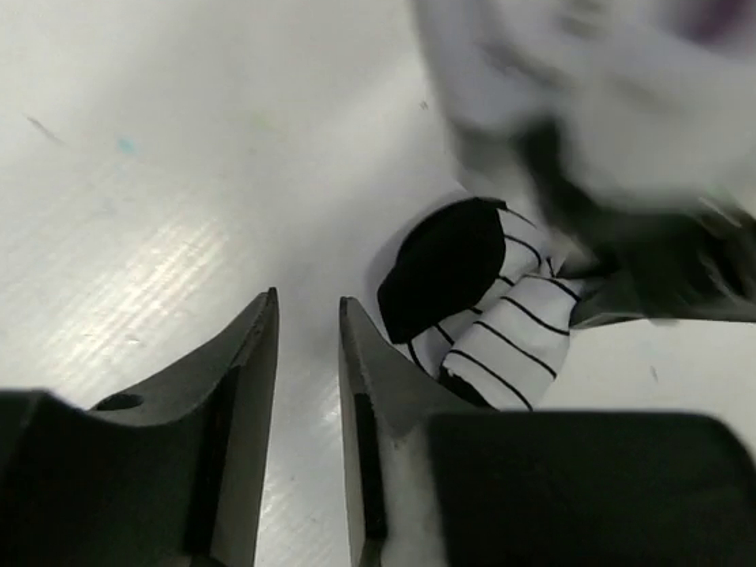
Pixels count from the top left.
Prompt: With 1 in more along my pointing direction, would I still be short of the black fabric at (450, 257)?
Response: yes

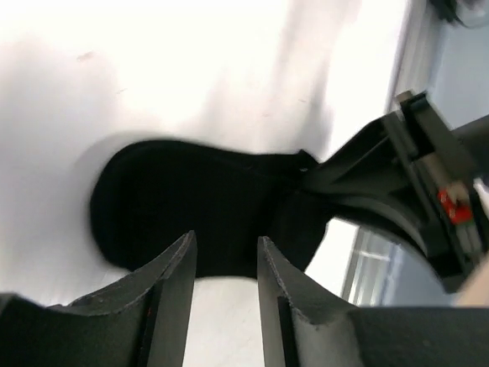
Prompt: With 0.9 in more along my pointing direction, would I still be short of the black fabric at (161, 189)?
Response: yes

